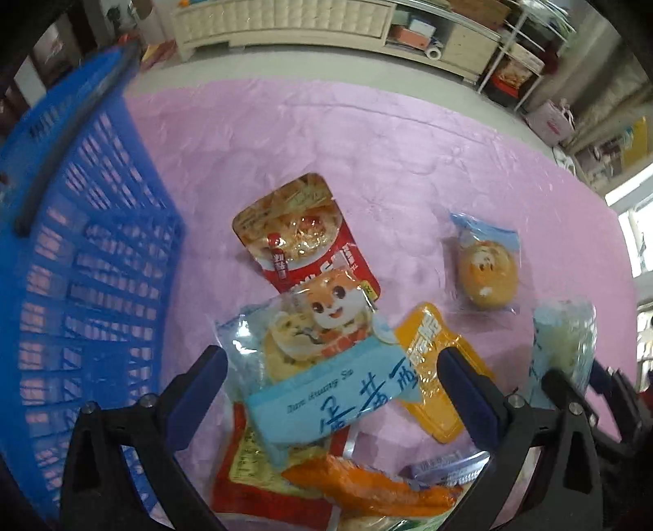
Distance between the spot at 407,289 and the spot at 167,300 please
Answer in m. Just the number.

0.160

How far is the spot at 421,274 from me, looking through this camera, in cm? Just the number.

16.8

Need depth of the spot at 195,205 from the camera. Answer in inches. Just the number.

6.5

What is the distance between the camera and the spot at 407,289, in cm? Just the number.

16.5

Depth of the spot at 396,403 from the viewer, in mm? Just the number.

144

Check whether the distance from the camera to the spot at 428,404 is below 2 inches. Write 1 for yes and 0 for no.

0

